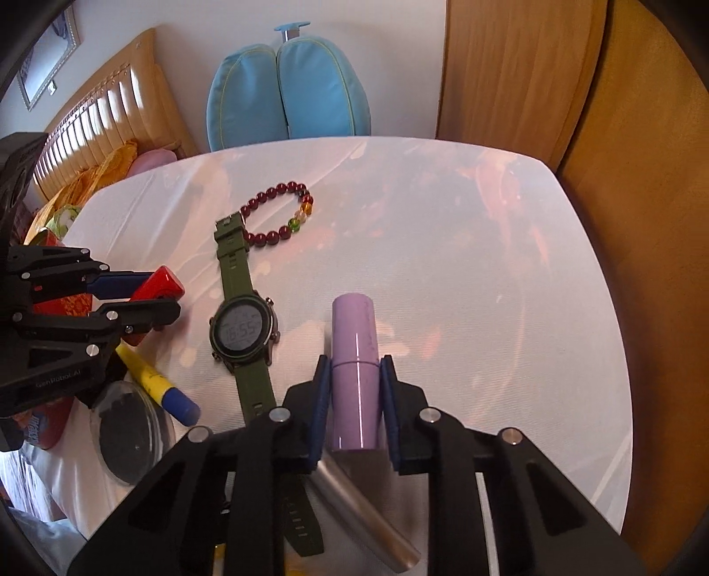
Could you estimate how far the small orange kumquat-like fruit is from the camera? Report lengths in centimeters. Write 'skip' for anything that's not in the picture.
skip
Give a pixel on the blue cap, and its distance along the optical axis in centimeters. Write 'skip' for anything that's not in the picture.
<181, 407>, 12.7 centimeters
the depth at the spot at <550, 259>? Report lengths in centimeters.
~18.1 centimeters
